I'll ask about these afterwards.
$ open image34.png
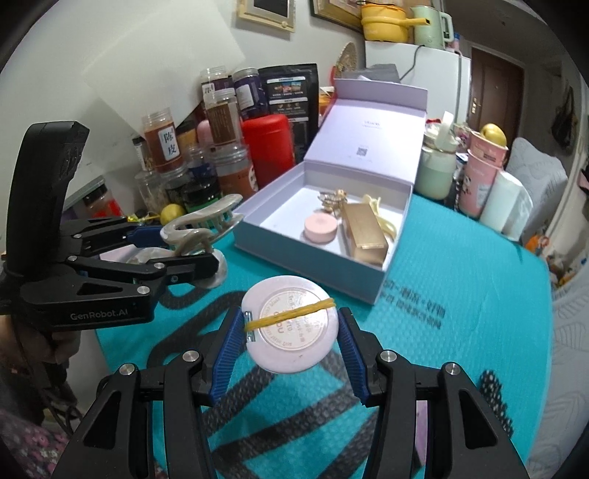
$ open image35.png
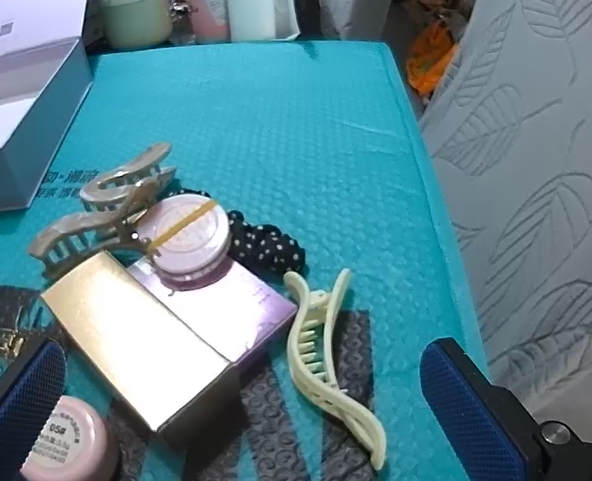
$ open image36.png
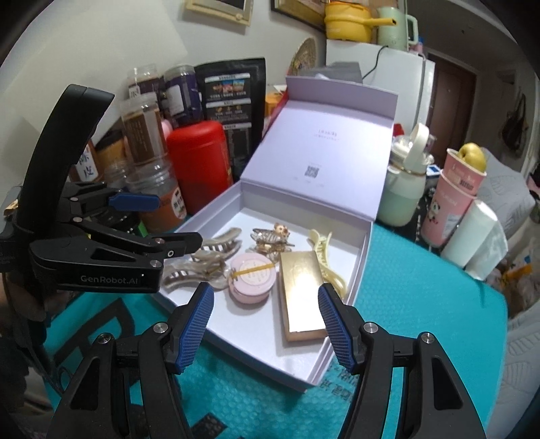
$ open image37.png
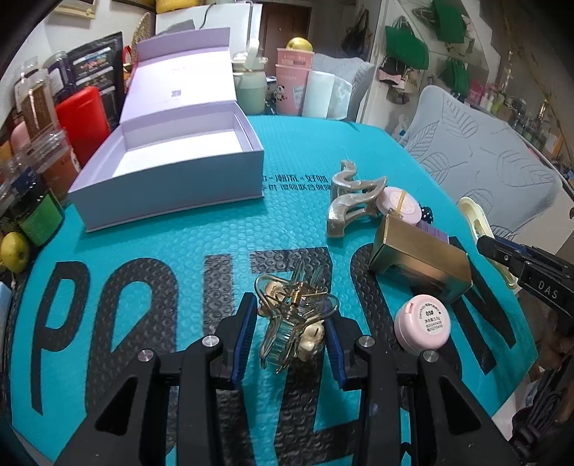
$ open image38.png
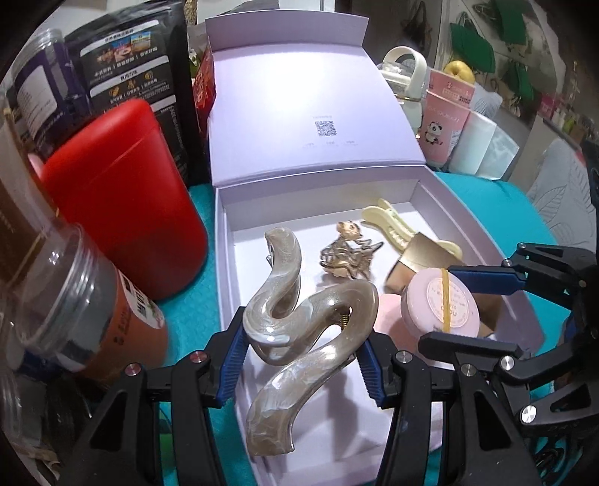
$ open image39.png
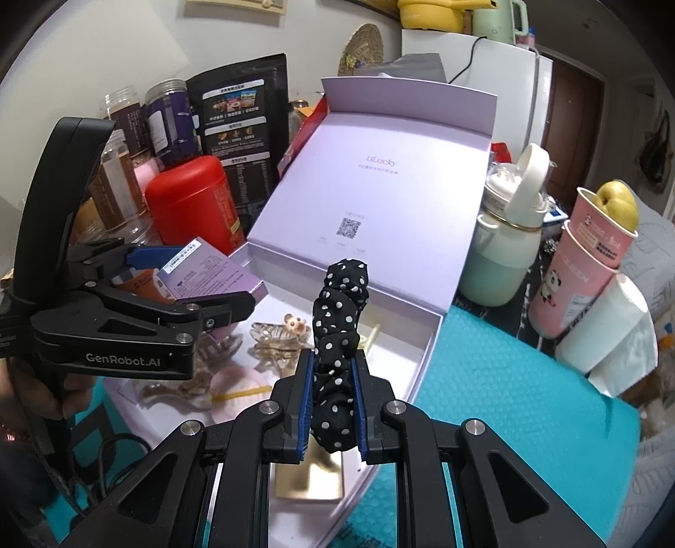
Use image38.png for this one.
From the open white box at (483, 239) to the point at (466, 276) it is eight centimetres.
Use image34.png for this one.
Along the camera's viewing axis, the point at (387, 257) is thirty centimetres out.
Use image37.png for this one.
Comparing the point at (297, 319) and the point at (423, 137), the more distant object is the point at (423, 137).
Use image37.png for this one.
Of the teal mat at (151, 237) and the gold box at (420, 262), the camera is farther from the teal mat.
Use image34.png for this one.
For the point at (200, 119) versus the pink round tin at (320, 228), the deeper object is the point at (200, 119).
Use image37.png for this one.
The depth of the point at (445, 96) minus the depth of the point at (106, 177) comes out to thirteen centimetres.
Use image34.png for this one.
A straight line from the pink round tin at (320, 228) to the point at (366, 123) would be twenty-eight centimetres long.
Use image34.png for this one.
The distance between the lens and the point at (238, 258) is thirty-three centimetres.
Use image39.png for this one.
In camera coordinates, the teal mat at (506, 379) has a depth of twenty centimetres.
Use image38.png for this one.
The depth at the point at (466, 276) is twelve centimetres.
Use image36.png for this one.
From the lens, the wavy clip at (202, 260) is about twenty-four centimetres away.
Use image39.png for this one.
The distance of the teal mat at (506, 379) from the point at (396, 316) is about thirteen centimetres.
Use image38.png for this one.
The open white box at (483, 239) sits sixteen centimetres from the camera.
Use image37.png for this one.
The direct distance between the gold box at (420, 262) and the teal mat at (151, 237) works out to twenty-four centimetres.
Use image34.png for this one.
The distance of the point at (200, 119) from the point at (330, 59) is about seventy centimetres.
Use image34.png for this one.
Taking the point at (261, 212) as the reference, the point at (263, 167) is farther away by six centimetres.
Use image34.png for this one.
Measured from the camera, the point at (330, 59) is sixty-nine centimetres away.
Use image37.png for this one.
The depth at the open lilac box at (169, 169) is eighteen centimetres.
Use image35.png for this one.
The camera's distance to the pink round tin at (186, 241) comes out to twenty-three centimetres.
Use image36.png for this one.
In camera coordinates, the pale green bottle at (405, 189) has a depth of twenty-eight centimetres.
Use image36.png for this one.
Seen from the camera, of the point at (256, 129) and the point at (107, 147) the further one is the point at (256, 129).
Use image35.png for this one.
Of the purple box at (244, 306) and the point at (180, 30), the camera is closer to the purple box at (244, 306).
